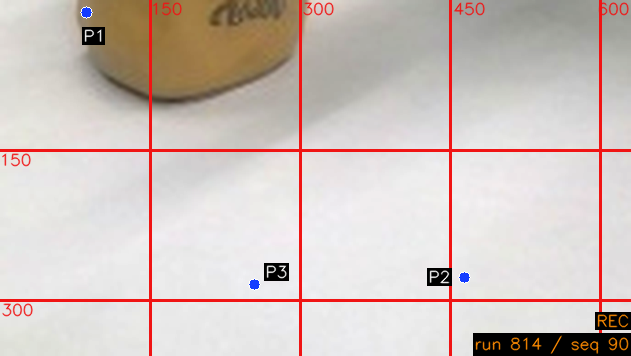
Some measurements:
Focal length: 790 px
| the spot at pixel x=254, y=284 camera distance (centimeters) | 21.0 |
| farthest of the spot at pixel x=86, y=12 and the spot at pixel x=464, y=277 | spot at pixel x=86, y=12 |
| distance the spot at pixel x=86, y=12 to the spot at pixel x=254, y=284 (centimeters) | 12.1 |
